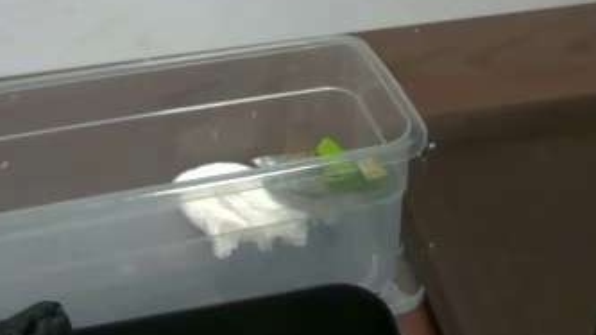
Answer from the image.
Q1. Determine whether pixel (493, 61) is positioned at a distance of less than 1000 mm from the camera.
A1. Yes.

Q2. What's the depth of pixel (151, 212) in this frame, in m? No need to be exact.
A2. 0.25 m.

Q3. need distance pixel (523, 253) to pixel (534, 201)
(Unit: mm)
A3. 50 mm.

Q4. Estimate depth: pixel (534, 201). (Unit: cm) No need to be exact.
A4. 37 cm.

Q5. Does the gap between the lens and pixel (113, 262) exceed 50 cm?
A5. No.

